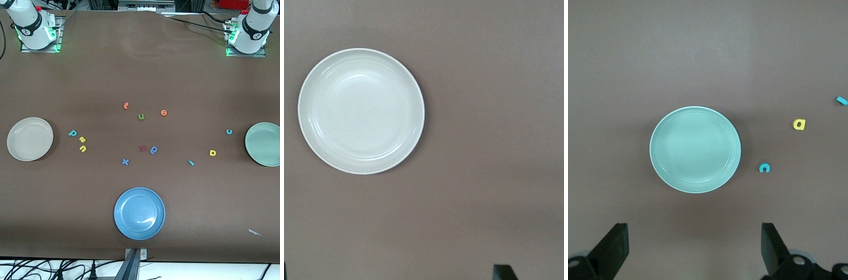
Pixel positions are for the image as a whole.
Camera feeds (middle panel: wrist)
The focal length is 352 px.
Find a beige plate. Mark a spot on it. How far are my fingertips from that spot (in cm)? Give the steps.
Where the fingertips would meet: at (392, 272), depth: about 16.4 cm
Beige plate: at (361, 111), depth: about 56.9 cm
Forward = object depth - fingertip depth = 56.9 - 16.4 = 40.5 cm
Right of the fingertips: about -7.7 cm
Down from the fingertips: about -11.4 cm
Distance = sqrt(forward^2 + right^2 + down^2) = sqrt(40.5^2 + (-7.7)^2 + (-11.4)^2) = 42.8 cm
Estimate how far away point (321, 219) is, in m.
0.62
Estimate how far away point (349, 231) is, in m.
0.62
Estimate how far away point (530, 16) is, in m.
0.53
